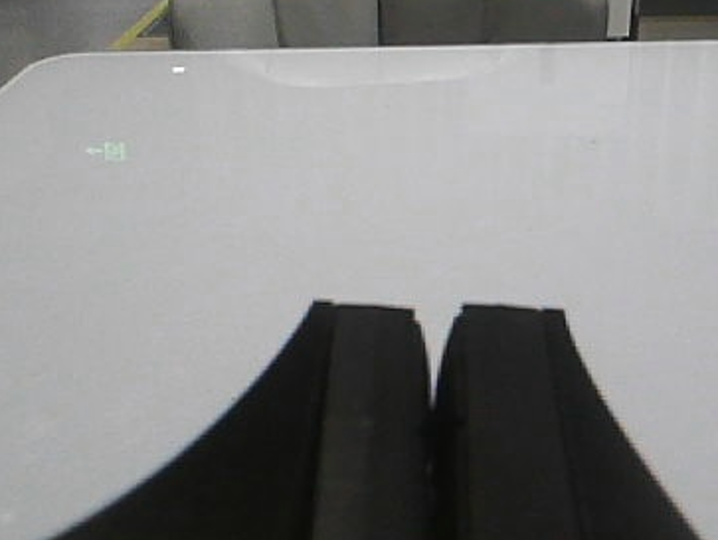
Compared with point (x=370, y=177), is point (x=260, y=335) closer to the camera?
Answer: yes
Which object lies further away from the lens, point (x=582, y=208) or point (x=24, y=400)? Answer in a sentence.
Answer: That would be point (x=582, y=208).
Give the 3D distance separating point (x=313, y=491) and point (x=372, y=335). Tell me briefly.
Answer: approx 1.1 inches
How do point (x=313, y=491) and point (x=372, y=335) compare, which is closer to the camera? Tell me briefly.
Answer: Point (x=313, y=491), it seems.
